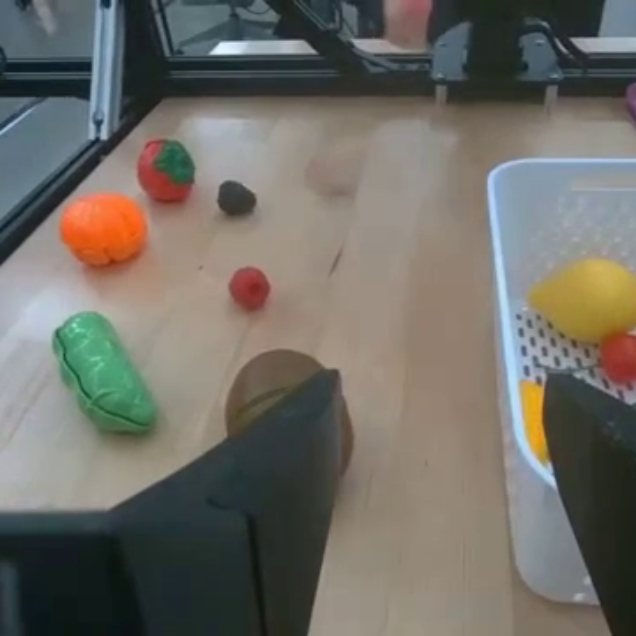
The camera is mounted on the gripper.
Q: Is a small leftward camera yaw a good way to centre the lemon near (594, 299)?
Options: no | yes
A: no
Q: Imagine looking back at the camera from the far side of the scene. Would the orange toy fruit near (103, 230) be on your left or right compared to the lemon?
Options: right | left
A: right
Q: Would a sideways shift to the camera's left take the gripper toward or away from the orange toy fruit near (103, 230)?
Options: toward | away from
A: toward
